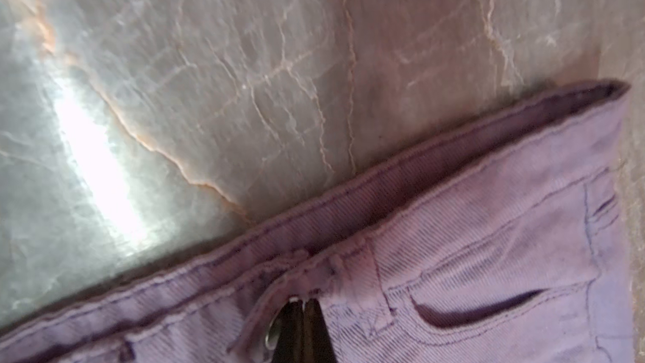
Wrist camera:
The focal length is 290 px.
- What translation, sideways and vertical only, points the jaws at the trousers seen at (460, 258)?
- right by 6.5 centimeters, then up by 0.0 centimeters
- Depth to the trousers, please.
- 11.6 centimeters
